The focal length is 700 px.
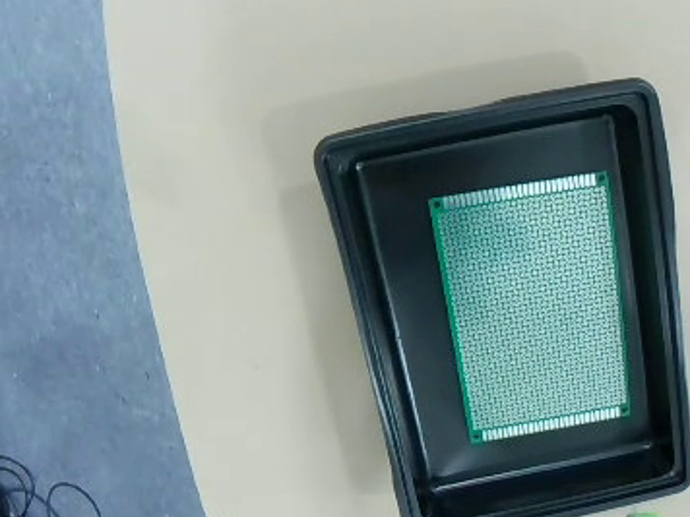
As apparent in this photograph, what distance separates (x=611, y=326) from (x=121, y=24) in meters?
0.263

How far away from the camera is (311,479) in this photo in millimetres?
337

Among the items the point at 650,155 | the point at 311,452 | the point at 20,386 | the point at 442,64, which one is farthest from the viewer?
the point at 20,386

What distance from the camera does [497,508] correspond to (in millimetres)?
305

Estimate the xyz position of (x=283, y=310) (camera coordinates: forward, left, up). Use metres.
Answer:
(0.318, 0.028, -0.024)

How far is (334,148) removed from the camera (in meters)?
0.266

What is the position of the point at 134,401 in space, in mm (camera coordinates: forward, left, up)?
(1294, 412, -269)

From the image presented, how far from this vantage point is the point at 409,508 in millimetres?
298

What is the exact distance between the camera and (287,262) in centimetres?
31.2

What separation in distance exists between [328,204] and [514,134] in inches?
3.32

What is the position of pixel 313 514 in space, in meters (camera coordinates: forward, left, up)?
(0.341, 0.018, -0.130)

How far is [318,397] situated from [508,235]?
117mm

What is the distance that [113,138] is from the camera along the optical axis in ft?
3.883

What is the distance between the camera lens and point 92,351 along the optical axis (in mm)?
1280

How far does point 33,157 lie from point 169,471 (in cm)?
65.9

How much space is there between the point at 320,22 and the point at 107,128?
993 mm

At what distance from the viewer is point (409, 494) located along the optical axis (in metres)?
0.299

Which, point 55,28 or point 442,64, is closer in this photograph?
point 442,64

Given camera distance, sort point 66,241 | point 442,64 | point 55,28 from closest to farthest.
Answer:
1. point 442,64
2. point 55,28
3. point 66,241

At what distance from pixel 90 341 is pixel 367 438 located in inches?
42.26

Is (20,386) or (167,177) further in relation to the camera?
(20,386)

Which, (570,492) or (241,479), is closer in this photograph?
(570,492)

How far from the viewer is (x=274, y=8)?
28.8 centimetres
